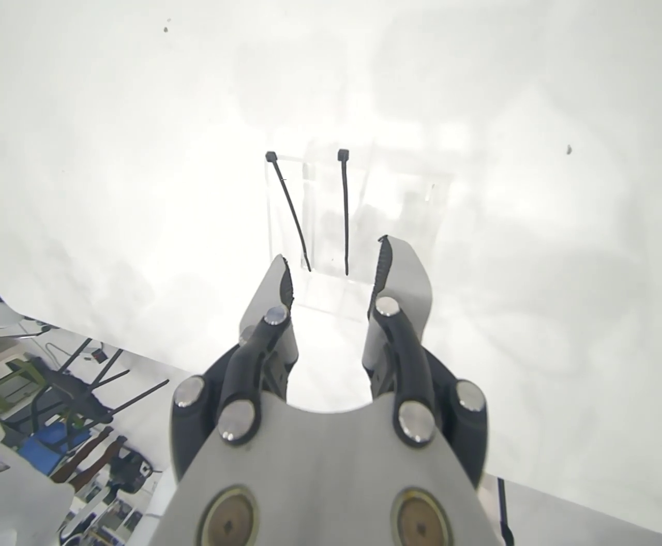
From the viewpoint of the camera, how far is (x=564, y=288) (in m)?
0.139

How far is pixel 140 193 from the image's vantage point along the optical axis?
0.705 ft

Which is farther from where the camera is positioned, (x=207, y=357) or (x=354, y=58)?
(x=207, y=357)

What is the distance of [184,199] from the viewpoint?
0.664 ft

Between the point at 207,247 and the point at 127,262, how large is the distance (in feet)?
0.441

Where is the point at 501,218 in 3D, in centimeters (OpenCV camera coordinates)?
(9.6, -2.5, 13.4)

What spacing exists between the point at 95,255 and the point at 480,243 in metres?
0.412

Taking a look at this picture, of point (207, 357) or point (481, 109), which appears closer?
point (481, 109)

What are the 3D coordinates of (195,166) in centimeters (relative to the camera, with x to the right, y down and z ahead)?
(-11.1, -7.6, 18.3)

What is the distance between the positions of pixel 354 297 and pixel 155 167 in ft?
0.664

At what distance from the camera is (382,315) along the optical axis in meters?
0.071

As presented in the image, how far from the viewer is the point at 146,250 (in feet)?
0.821

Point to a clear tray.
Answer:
(397,206)

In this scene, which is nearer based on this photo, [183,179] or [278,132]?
[278,132]

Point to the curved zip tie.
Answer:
(291, 208)

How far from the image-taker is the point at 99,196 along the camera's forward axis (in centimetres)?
23.4

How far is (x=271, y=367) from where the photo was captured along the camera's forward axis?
7.4 cm

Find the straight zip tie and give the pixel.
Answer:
(346, 211)

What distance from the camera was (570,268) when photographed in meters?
0.133

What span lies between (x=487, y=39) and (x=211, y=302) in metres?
0.293
